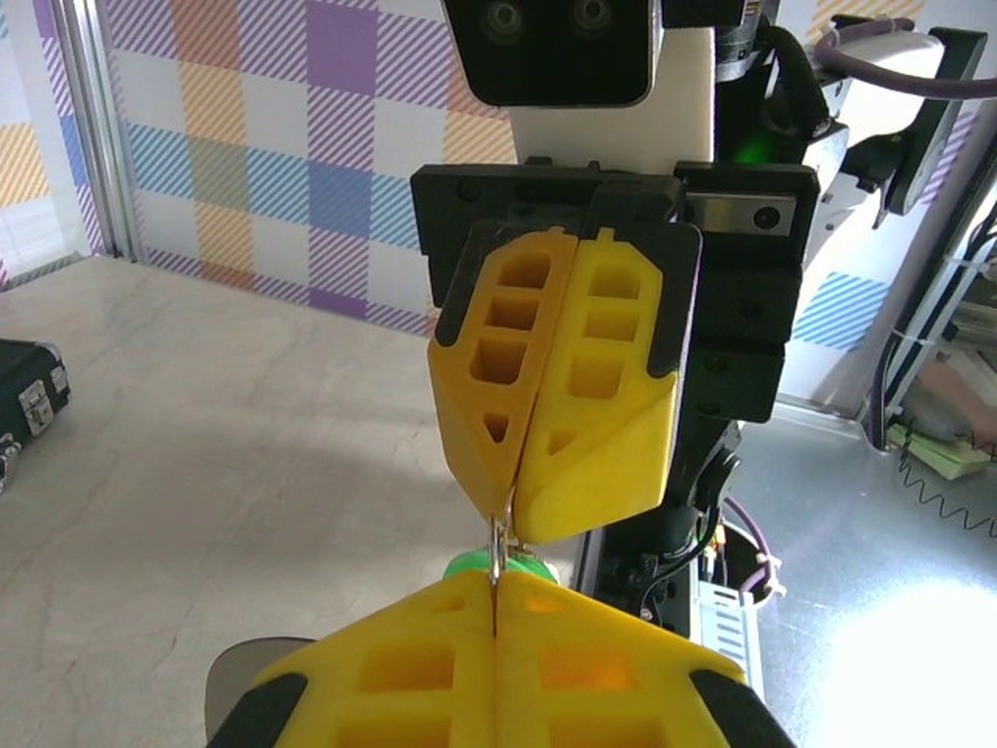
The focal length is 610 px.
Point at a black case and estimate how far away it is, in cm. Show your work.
Pixel: (33, 373)
Opposite edges: (35, 343), (35, 437)
Apparent size = 437 - 343 = 94 px
True size: about 7.8 cm
Distance = focal length * true size / apparent size = 610 * 7.8 / 94 = 50.6 cm
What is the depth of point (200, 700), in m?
0.36
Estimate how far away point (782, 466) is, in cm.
62.8
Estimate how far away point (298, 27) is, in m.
0.70
